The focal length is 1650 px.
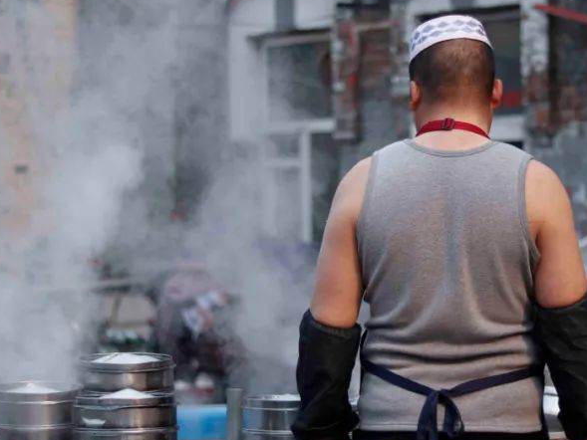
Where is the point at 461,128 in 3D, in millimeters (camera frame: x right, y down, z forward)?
(411, -223, 4006)

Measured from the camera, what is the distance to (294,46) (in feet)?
51.7

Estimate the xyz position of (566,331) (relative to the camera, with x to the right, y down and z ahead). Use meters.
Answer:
(0.65, 0.27, 3.89)

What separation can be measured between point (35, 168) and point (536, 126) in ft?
17.3

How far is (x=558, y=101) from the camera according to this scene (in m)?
12.7

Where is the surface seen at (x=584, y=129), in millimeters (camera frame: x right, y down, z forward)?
(2222, -688, 12483)

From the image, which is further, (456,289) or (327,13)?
(327,13)

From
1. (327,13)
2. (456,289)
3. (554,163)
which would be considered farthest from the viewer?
(327,13)

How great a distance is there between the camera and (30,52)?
15738 millimetres

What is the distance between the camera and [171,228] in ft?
50.7

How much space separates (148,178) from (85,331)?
8.89ft

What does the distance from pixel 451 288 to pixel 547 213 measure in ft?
0.96

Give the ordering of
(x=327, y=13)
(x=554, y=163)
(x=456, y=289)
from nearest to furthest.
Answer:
(x=456, y=289), (x=554, y=163), (x=327, y=13)

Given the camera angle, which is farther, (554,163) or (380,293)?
(554,163)

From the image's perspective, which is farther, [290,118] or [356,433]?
[290,118]

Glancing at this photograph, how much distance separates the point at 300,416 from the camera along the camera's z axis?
13.2 feet

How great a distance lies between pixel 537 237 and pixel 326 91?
11.5 meters

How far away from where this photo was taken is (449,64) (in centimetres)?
400

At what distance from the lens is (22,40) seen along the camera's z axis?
15763 mm

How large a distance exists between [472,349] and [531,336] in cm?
17

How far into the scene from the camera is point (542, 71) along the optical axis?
12.8 metres

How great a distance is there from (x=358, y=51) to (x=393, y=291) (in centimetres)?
1093

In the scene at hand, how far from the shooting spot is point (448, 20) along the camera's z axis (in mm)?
4059
